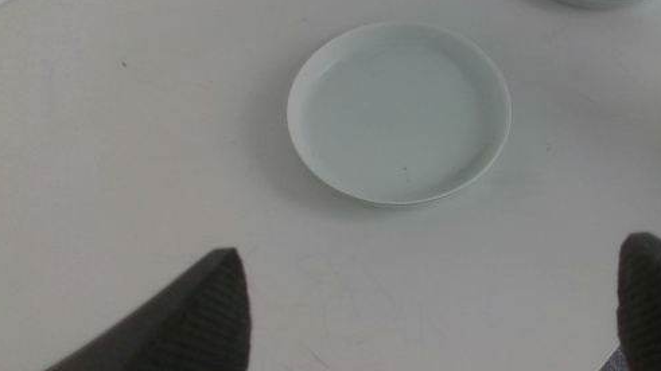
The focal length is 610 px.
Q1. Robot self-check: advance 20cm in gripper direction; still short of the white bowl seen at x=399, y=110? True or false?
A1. True.

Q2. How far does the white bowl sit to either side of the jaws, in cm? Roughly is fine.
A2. left by 2

